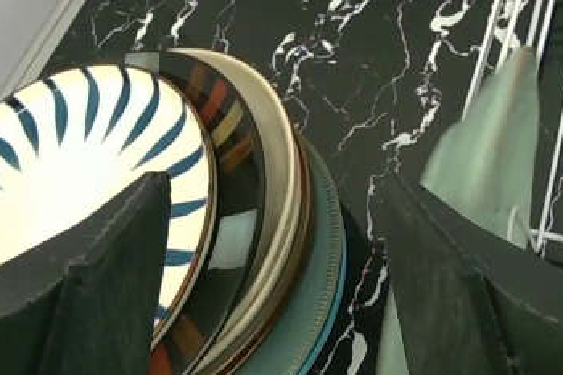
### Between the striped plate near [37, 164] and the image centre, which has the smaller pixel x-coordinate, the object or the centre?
the object

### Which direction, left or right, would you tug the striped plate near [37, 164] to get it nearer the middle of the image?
right

